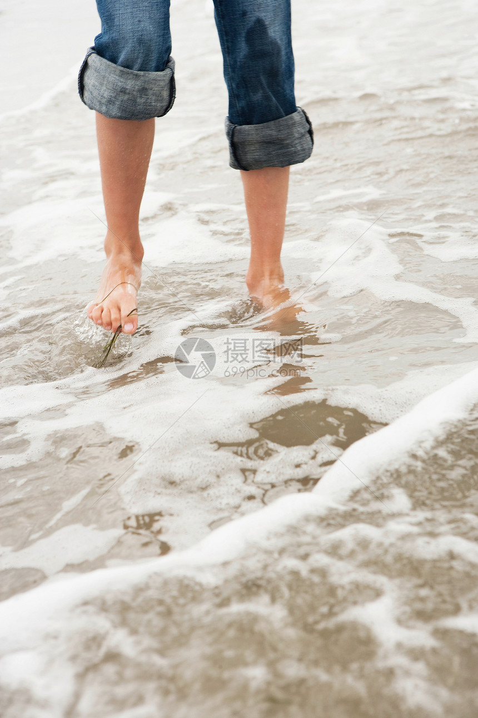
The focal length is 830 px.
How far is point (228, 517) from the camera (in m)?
1.256
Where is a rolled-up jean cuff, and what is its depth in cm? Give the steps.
Pixel: (125, 89)
Endpoints: (78, 79), (173, 98)
Size in the image = √((173 − 78)² + (98 − 79)²) = 97 px
Physical size ≈ 18.5 cm
Distance = focal length × physical size ÷ size in the image = 830 × 18.5 ÷ 97 = 158.3 cm
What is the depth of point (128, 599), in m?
1.143
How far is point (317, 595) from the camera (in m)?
1.125
